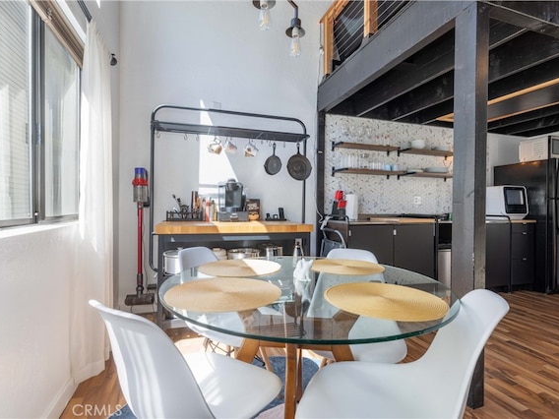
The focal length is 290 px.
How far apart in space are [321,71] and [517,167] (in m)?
3.32

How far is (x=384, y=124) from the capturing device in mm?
4168

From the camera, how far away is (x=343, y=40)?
351 cm

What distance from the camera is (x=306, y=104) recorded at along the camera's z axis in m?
3.75

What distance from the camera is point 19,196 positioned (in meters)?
1.50

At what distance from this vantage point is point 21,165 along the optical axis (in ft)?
4.95

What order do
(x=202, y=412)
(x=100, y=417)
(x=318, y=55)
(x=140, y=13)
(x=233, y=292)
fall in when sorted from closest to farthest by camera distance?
(x=202, y=412)
(x=233, y=292)
(x=100, y=417)
(x=140, y=13)
(x=318, y=55)

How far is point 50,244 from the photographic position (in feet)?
5.11

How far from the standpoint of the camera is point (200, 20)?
333 cm

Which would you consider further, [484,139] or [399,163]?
[399,163]

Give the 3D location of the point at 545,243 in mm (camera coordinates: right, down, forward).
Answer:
(3707, 473, 3972)

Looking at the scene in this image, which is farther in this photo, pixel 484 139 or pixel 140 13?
pixel 140 13

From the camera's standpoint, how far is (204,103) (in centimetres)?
336

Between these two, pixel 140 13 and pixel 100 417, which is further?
pixel 140 13

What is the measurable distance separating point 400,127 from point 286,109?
179 centimetres

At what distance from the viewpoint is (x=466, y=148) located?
1.71 meters

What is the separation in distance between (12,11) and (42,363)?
171cm

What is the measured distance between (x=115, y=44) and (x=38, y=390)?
117 inches

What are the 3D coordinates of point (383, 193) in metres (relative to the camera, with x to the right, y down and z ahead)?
(1.48, -0.23, 4.11)

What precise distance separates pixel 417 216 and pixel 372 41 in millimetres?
2295

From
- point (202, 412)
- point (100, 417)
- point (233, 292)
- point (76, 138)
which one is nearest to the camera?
point (202, 412)

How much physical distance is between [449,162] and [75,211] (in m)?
4.75

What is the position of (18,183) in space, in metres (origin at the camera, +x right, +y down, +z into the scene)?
(-1.30, -0.13, 1.48)
